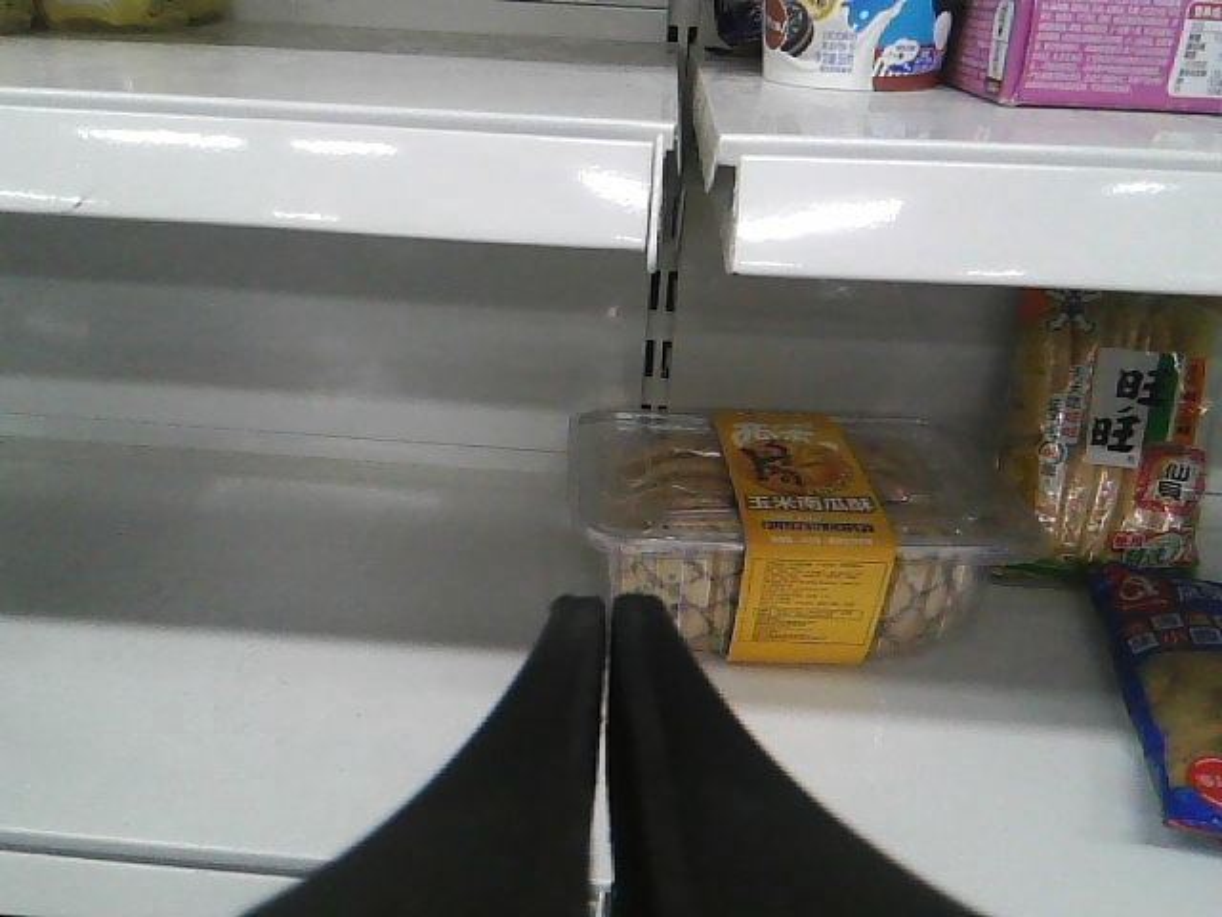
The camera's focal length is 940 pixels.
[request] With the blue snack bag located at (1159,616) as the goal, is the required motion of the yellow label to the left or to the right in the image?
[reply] Right
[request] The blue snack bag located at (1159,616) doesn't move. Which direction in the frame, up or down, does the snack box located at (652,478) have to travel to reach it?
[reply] Down
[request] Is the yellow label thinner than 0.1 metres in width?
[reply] Yes
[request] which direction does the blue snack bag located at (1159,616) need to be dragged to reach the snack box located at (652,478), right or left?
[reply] Left
